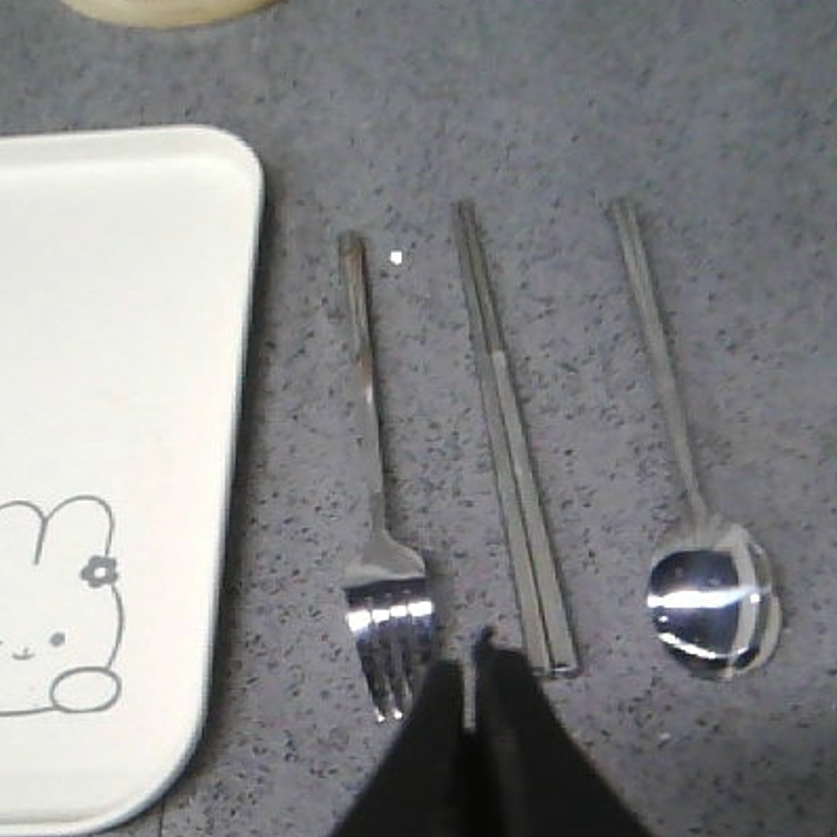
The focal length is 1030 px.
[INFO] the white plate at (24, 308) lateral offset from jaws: 16 cm left
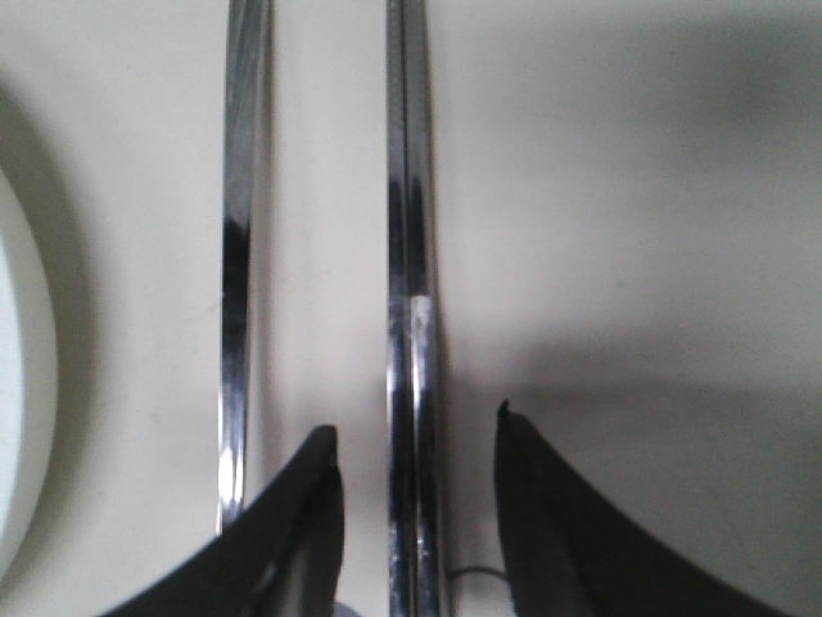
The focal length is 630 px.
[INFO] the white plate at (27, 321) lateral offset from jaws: 8 cm left
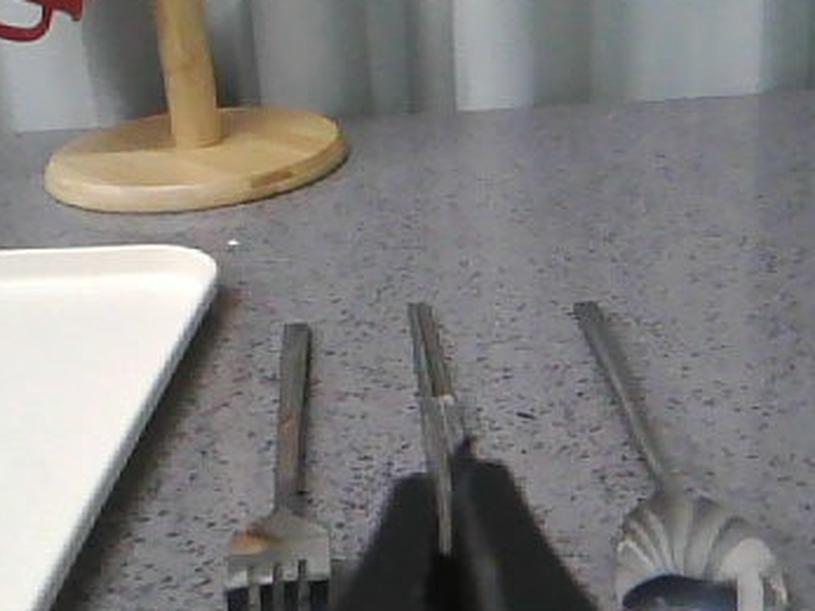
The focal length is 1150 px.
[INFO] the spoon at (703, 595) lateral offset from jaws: 5 cm right
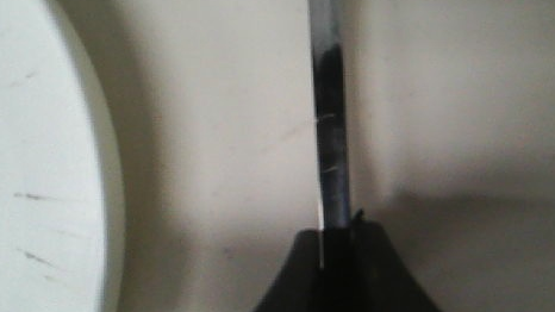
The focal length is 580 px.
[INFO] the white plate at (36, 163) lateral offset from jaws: 7 cm left
